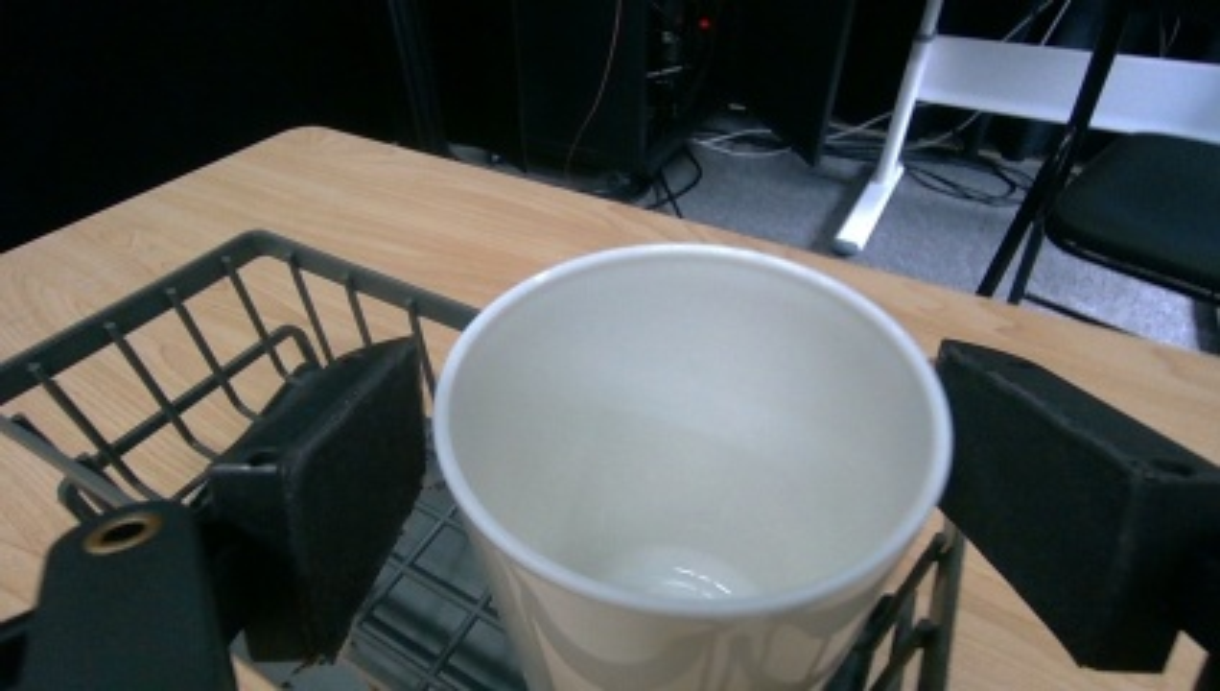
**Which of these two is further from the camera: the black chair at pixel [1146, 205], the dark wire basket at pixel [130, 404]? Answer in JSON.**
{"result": "black chair"}

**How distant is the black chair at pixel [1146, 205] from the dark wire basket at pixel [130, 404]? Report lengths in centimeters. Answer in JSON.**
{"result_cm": 101.6}

